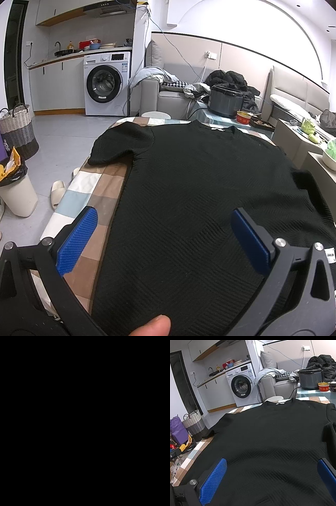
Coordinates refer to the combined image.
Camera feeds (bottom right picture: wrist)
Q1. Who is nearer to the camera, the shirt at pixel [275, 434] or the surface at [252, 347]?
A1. shirt at pixel [275, 434]

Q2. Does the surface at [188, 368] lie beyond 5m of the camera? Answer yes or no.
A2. No.

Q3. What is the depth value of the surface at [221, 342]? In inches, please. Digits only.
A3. 89.3

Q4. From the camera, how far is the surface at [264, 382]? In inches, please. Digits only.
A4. 74.3

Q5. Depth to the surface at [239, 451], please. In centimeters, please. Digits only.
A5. 37.6

